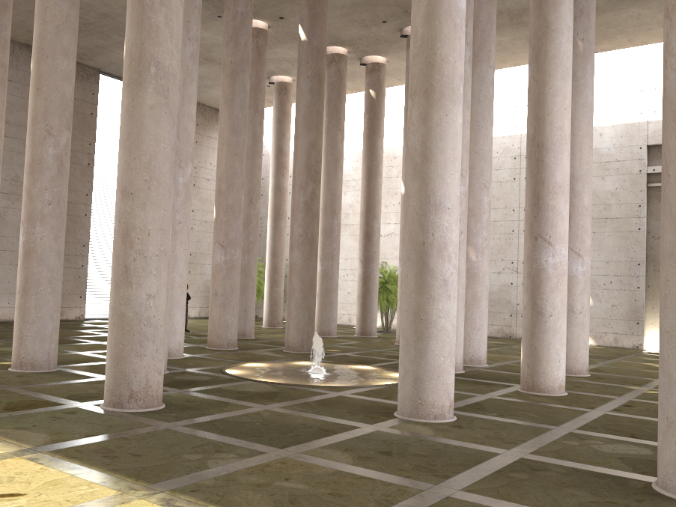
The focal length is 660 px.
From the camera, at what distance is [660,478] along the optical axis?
21.0 feet

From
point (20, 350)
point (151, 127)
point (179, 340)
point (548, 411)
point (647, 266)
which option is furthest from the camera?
point (647, 266)

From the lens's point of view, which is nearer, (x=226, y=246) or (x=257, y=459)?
(x=257, y=459)

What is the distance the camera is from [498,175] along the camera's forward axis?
89.6ft

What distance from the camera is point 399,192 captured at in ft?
98.2

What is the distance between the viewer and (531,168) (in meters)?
12.5

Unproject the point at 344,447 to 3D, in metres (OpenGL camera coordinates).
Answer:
(0.07, -2.18, -7.49)

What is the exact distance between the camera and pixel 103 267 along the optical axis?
2819 cm

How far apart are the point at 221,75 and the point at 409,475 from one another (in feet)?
46.8

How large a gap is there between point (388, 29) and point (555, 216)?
12.4m

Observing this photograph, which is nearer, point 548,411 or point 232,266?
point 548,411

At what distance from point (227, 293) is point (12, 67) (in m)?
14.0

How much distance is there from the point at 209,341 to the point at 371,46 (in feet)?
40.9

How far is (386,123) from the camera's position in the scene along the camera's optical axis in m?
30.5

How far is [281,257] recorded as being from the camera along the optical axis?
1082 inches

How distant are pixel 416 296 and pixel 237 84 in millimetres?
10874

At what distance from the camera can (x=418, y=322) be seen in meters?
9.29

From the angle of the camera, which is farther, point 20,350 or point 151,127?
point 20,350

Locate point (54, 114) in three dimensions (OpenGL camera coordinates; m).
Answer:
(-5.36, 2.62, -12.42)

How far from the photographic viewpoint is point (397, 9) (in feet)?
67.9

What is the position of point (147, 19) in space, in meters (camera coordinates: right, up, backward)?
(-2.66, 3.27, -9.22)

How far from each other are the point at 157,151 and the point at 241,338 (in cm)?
1291

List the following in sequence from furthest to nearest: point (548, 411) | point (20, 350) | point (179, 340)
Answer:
1. point (179, 340)
2. point (20, 350)
3. point (548, 411)
